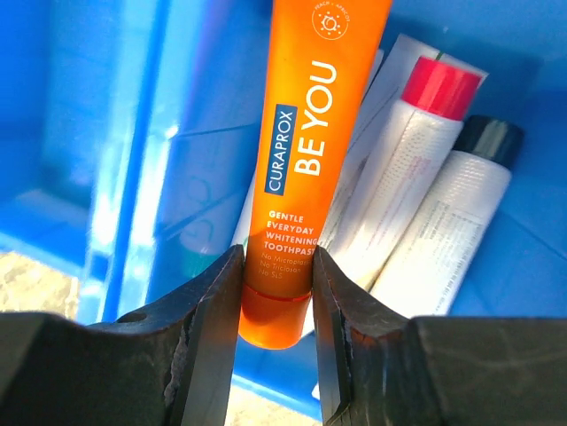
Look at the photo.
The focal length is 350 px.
Is point x=178, y=242 or is point x=202, y=375 the farther one from the camera?
=> point x=178, y=242
I'm trying to figure out how much farther back point x=222, y=191 is than point x=329, y=145. Any idea? Roughly is fine.
=> approximately 0.06 m
Point x=24, y=63 vs point x=310, y=80: is the first one nearer the camera? (Y/N)
=> N
camera to point x=229, y=91 distance pls
Roughly is fine.
=> approximately 0.13 m
